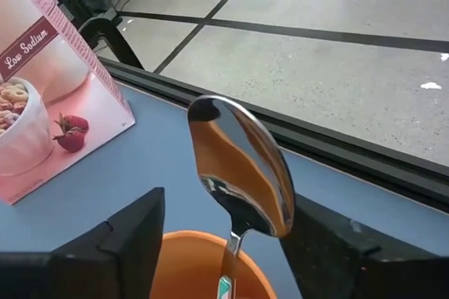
**Question:** Question for the scene: gripper goes 400mm ahead in its facing direction — is the pink cereal box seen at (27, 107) still beyond it? Reply YES or NO.
**Answer:** NO.

**Question:** Which direction along each gripper axis, and how far, to get the fingertips on the orange cup?
**Answer:** Shift 12mm to the left, 43mm down and 7mm forward.

**Question:** Starting from the current fingertip position, how should the arm move in the gripper frame to reach the silver spoon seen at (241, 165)?
**Answer:** The move is 4mm to the right, 25mm up and 26mm back.

**Question:** Does the pink cereal box appear on the left or right relative to the tool tip?
**Answer:** Left, that's it.

